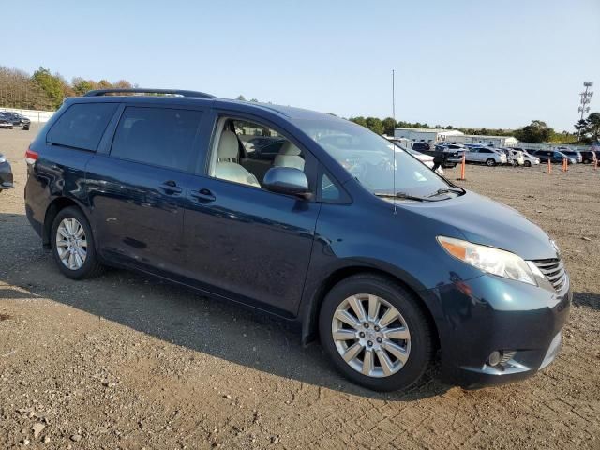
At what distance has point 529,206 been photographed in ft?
41.3

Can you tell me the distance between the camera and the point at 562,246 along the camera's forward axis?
7672mm

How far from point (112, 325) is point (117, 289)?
0.89 meters

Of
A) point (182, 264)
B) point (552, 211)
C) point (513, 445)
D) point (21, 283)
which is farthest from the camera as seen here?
point (552, 211)

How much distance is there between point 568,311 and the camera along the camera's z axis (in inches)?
125

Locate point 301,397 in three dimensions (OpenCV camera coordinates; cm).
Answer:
(1, 111, 309)

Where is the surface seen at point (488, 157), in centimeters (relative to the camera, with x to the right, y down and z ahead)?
(1620, -583, 4109)

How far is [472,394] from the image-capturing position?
10.6 feet

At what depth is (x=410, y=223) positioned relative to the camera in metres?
3.06

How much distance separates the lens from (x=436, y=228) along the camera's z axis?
301 cm

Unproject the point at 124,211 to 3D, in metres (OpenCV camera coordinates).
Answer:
(-1.59, -0.12, 4.33)

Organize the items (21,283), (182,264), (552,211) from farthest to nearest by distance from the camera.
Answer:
(552,211) > (21,283) > (182,264)

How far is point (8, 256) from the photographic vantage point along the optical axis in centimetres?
557

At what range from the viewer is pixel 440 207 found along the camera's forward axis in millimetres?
3373

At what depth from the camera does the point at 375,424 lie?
284 centimetres

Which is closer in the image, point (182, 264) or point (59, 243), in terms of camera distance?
point (182, 264)

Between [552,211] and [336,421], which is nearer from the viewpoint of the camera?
[336,421]

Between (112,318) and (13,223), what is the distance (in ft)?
13.8

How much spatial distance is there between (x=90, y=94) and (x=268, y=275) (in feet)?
10.9

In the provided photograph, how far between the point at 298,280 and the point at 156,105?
2242 millimetres

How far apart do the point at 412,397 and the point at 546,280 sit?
1.14 metres

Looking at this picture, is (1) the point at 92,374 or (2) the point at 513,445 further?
(1) the point at 92,374

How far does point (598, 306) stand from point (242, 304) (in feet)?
12.2
